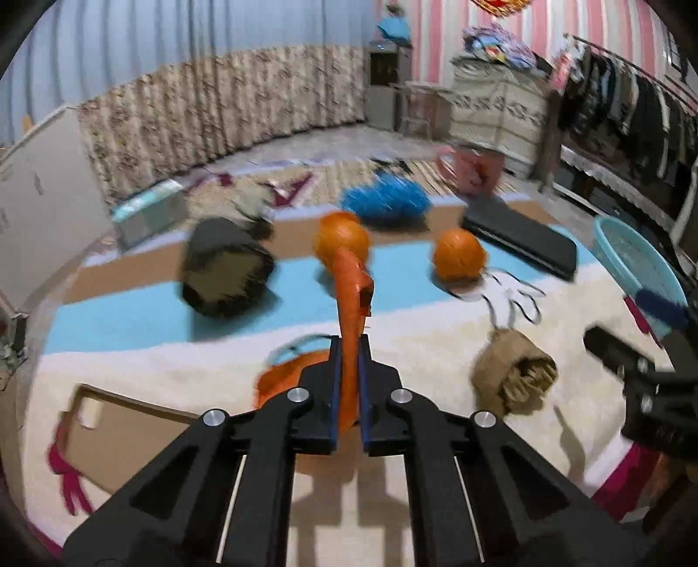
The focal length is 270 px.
(1) From the camera, how far is the point at (x=444, y=324) (metres)? Use a full sentence.
Solution: The point at (x=444, y=324) sits 0.19 metres from the camera.
(2) How far into the scene is the point at (x=477, y=98), counting from the camera (metres)? Use a full sentence.
Solution: From the viewpoint of this photo, the point at (x=477, y=98) is 1.58 metres away.
(3) Which one is more distant from the lens: the point at (x=144, y=362) or the point at (x=333, y=147)? Use a full sentence.
Solution: Given the point at (x=144, y=362) and the point at (x=333, y=147), the farther one from the lens is the point at (x=333, y=147).
(4) Work out how far the point at (x=268, y=238) is from the camera's viewpoint. Give it in metres. Use a full sentence.
Solution: The camera is separated from the point at (x=268, y=238) by 0.28 metres.
